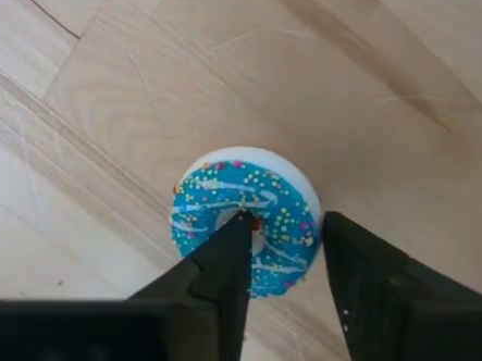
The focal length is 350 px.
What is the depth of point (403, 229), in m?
0.12
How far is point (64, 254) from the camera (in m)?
0.14
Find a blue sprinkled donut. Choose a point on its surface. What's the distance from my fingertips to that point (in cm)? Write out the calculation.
Where the fingertips would meet: at (294, 224), depth ≈ 10.9 cm
Blue sprinkled donut: at (239, 203), depth ≈ 9.5 cm
Forward = object depth − fingertip depth = 9.5 − 10.9 = -1.4 cm
Right of the fingertips ≈ -1.6 cm
Down from the fingertips ≈ -0.8 cm
Distance = √(forward² + right² + down²) = √((-1.4)² + (-1.6)² + (-0.8)²) = 2.3 cm
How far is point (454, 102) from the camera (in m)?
0.11
